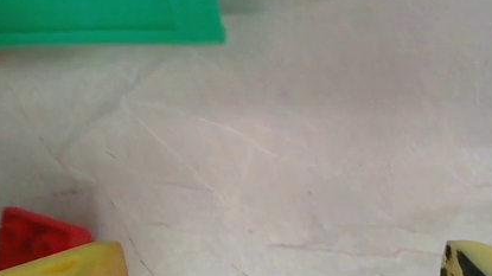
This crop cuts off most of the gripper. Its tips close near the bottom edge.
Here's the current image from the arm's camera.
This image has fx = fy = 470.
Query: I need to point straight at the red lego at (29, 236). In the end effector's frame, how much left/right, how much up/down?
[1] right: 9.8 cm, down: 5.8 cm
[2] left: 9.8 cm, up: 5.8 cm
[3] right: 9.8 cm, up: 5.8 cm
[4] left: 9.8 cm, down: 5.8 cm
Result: [4] left: 9.8 cm, down: 5.8 cm
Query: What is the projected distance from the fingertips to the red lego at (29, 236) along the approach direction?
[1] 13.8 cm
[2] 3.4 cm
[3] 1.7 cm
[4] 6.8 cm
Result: [4] 6.8 cm
